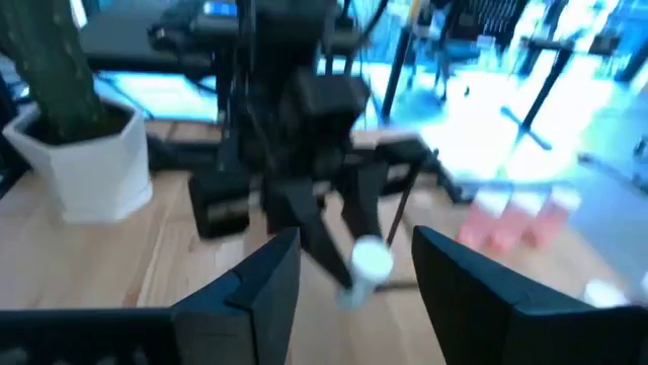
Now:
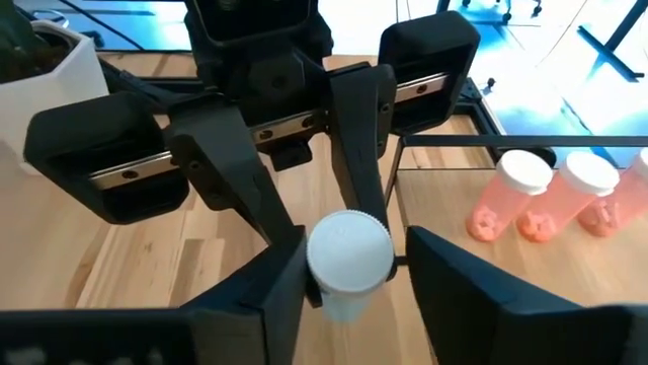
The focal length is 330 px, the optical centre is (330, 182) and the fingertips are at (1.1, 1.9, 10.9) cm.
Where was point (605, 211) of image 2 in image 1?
[538, 230]
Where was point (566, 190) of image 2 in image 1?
[514, 214]
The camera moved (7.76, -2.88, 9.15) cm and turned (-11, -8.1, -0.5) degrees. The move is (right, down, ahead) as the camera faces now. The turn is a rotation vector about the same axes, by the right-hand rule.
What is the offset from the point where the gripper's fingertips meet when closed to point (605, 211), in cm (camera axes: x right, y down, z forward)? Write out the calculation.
In image 1: (538, 230)
Lens distortion: small
Without the rotation = (538, 230) rotated by (11, 8.1, 0.5) degrees = (607, 170)
Shift in y = 170 - 211 = -41 px
Pixels from centre = 170 - 182 = -12 px
Depth = (focal length * move down - pixels from centre * move ahead) / shift = (330 * (-2.88) - (-12) * 9.15) / (-41) = (-950.4 - (-109.8)) / (-41) = -840.6 / (-41) = 20.5 cm
Right of the camera ≈ 17.3 cm
Down from the camera ≈ 1.8 cm
From the fingertips = (right, down, depth) - fingertips = (17.3, 1.8, 20.5) - (1.1, 1.9, 10.9) = (16.2, -0.1, 9.6) cm
Would closing now pinch that exact spot? no
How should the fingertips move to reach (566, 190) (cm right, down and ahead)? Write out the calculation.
In image 1: (514, 214)
Lens distortion: small
Without the rotation = (514, 214) rotated by (11, 8.1, 0.5) degrees = (581, 152)
Shift in y = 152 - 190 = -38 px
Pixels from centre = 152 - 182 = -30 px
Depth = (focal length * move down - pixels from centre * move ahead) / shift = (330 * (-2.88) - (-30) * 9.15) / (-38) = (-950.4 - (-274.5)) / (-38) = -675.9 / (-38) = 17.8 cm
Right of the camera ≈ 12.9 cm
Down from the camera ≈ 0.4 cm
From the fingertips = (right, down, depth) - fingertips = (12.9, 0.4, 17.8) - (1.1, 1.9, 10.9) = (11.8, -1.5, 6.9) cm
Would closing now pinch that exact spot? no
